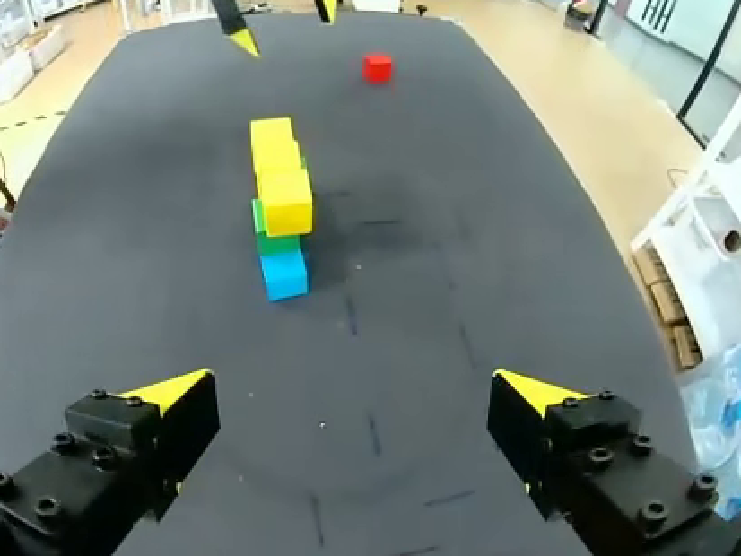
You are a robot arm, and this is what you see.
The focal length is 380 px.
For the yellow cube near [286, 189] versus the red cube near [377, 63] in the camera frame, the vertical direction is down.
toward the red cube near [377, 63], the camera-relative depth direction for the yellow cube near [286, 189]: farther
